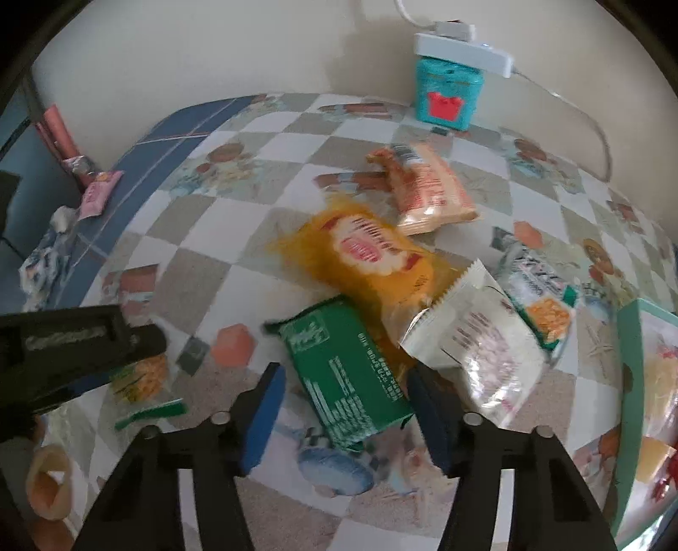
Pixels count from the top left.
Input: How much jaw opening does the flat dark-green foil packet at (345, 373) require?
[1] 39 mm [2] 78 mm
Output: 1
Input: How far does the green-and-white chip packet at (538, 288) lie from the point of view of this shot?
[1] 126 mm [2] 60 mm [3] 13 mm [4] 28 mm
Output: 1
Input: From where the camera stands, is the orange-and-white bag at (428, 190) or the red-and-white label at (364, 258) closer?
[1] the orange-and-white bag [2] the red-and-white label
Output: 2
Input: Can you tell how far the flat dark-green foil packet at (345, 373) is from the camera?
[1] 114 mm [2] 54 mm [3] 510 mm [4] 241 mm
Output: 1
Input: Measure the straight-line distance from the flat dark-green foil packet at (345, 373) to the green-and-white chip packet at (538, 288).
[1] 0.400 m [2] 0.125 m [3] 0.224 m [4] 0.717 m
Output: 2
